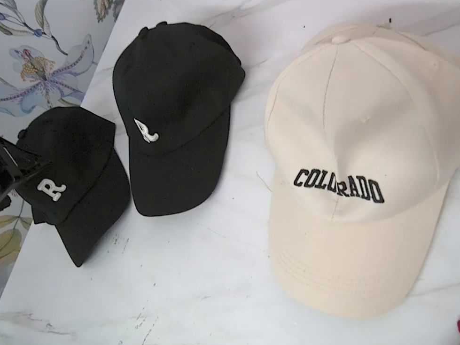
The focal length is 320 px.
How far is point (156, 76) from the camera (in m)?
0.361
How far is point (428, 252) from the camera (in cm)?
28.5
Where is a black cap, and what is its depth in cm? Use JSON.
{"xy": [177, 71], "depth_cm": 36.2}
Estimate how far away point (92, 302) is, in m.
0.475
